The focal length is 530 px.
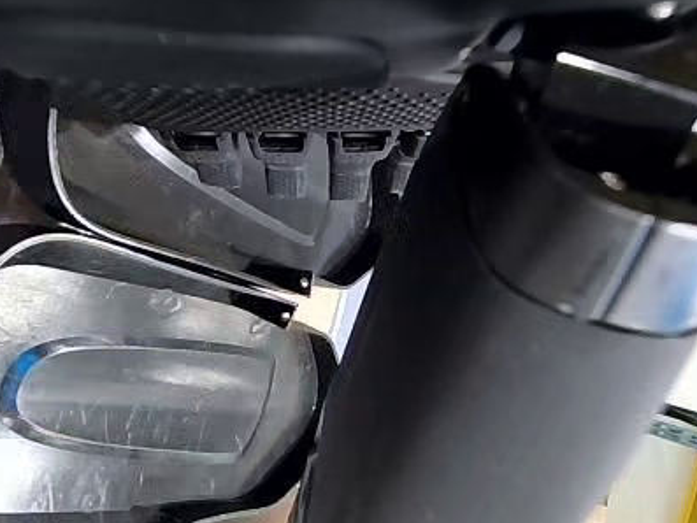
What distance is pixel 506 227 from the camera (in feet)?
0.200

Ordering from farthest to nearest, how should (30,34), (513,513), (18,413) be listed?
(18,413) > (513,513) > (30,34)

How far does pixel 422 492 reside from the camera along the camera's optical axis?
8.1cm

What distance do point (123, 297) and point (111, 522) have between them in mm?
123

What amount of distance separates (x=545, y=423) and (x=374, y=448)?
26 millimetres

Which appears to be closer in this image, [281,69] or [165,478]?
[281,69]

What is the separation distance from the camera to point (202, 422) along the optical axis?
1.087ft

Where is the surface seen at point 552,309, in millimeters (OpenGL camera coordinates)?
(23, -6, -63)

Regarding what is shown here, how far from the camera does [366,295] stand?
0.270 feet

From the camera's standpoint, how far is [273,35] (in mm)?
57

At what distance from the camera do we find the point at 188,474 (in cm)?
32.9

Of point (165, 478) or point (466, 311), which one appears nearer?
point (466, 311)

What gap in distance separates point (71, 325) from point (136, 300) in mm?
32

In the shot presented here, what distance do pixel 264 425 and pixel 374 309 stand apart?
1.078 ft

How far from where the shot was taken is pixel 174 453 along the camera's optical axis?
0.315m

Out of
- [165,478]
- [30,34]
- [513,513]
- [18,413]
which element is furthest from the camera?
[165,478]

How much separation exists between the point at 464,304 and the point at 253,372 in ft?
1.022

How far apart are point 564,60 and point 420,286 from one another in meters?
0.032

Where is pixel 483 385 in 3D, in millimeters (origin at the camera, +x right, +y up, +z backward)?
(17, -16, -70)

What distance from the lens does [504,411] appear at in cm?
7.1

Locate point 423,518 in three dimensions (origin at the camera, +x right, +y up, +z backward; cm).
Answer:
(1.1, -3.9, -8.3)

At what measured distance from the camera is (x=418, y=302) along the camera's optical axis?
0.072 meters
